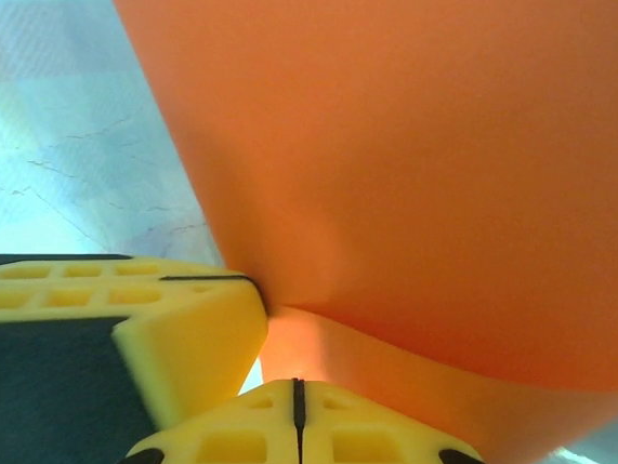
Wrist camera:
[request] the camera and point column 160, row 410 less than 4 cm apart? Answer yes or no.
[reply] No.
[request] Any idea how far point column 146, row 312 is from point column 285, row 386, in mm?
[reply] About 31 mm.
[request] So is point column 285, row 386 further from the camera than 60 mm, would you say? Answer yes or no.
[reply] Yes.
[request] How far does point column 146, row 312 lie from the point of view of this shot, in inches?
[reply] About 3.0 in.
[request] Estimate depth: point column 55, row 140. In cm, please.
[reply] About 14.7 cm.
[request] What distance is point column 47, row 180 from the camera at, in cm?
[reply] About 16.7 cm.
